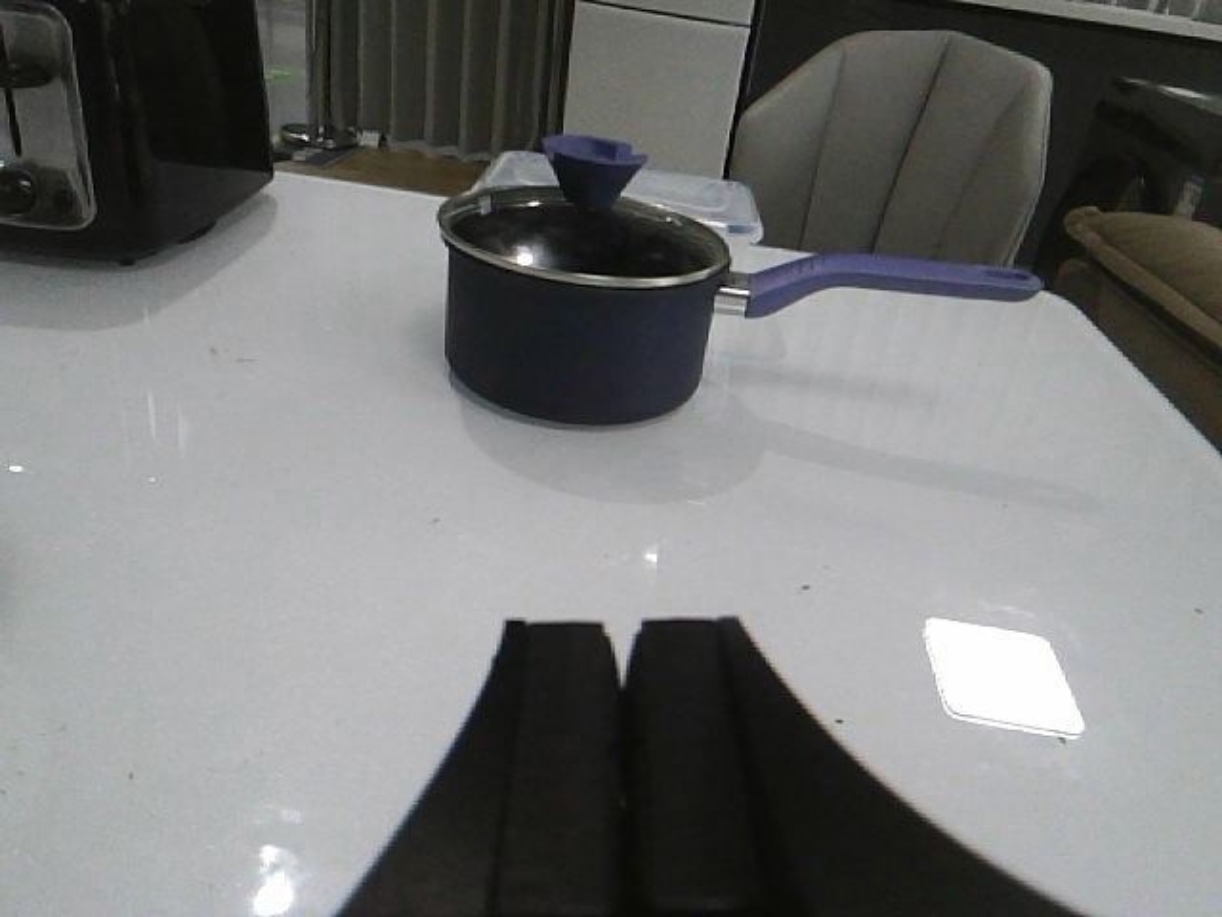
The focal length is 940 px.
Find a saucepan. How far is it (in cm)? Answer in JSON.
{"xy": [583, 297], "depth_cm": 51.4}
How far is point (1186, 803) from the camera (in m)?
0.36
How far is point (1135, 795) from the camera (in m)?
0.36
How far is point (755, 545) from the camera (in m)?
0.47
